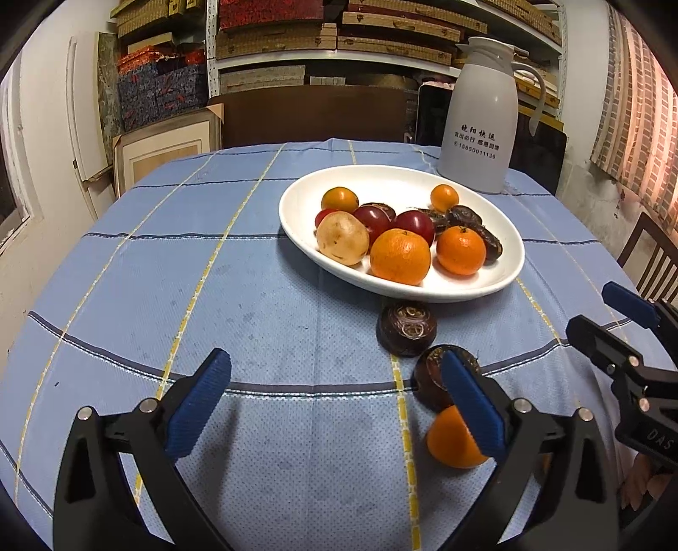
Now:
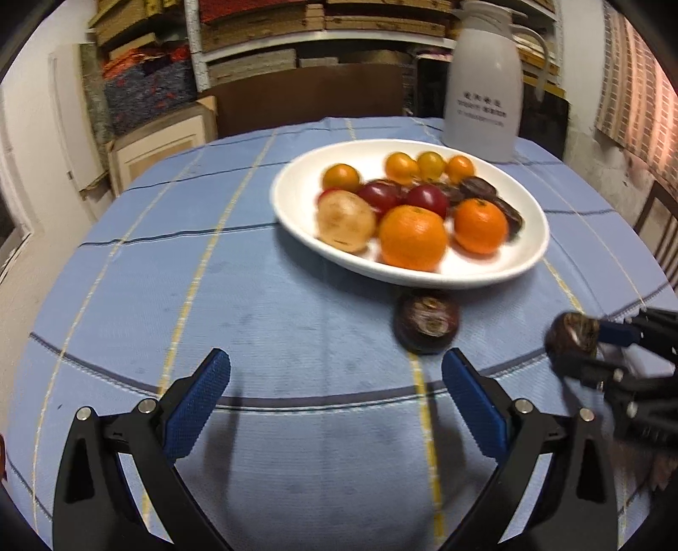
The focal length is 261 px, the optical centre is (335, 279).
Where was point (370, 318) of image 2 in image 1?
[358, 323]
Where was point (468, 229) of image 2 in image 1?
[449, 252]
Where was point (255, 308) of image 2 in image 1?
[257, 307]
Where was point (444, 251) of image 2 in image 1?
[427, 269]
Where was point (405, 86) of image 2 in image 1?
[408, 111]
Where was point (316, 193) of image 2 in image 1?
[317, 211]
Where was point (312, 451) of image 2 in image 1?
[301, 432]
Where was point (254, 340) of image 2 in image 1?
[254, 335]
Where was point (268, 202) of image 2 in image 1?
[272, 215]
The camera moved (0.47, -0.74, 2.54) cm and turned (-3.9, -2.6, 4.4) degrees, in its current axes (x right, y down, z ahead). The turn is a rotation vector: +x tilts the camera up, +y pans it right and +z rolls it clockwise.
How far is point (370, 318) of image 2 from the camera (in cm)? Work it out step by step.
In image 1: (358, 323)
Lens distortion: small
Corrected for the turn = (358, 323) rotated by (3.9, 2.6, -4.4) degrees = (372, 303)
Shift in y = 303 - 318 = -15 px
Pixels from centre = 303 - 279 = 24 px
Depth = (focal length * move down - pixels from centre * move ahead) / shift = (261 * (-0.74) - 24 * 2.54) / (-15) = (-193.14 - 60.96) / (-15) = -254.1 / (-15) = 16.9 cm
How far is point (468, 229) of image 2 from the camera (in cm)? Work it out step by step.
In image 1: (449, 252)
Lens distortion: too large to triangulate
Estimated depth ≈ 16.9 cm
